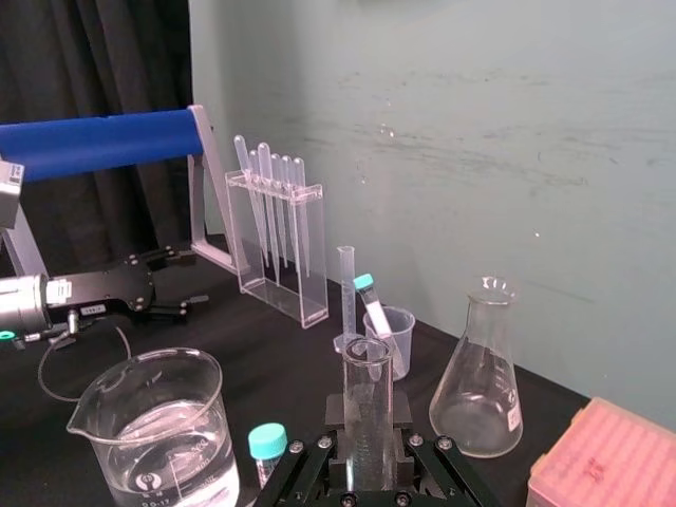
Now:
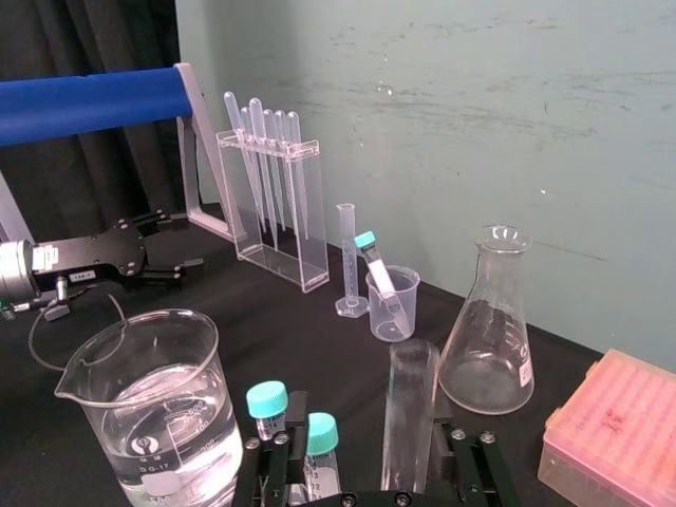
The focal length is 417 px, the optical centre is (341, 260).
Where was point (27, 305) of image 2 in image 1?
[38, 336]
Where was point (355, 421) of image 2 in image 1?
hidden
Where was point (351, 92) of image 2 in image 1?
[354, 132]
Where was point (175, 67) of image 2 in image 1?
[189, 109]
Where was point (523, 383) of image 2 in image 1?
[511, 428]
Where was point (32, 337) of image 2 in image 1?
[41, 368]
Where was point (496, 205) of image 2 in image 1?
[492, 245]
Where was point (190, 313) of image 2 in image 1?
[197, 352]
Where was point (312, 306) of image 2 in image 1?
[310, 342]
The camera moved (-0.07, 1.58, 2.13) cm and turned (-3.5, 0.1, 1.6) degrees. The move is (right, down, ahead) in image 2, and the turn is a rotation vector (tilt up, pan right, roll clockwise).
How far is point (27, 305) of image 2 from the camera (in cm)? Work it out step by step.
Same point in image 1: (38, 336)
Lens distortion: small
With the camera's turn undone = (38, 336) rotated by (3.5, -0.1, -1.6) degrees = (42, 318)
Parallax in x = 42 - 27 = 15 px
Pixels from centre = 42 - 341 = -299 px
Depth = (focal length · move right - pixels from centre · move ahead) / parallax = (417 · (-0.07) - (-299) · 2.13) / 15 = (-29.19 - (-636.87)) / 15 = 607.68 / 15 = 40.5 cm
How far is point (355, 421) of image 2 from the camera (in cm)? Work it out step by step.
Same point in image 1: hidden, so can't triangulate
Depth by eye ≈ 35.7 cm
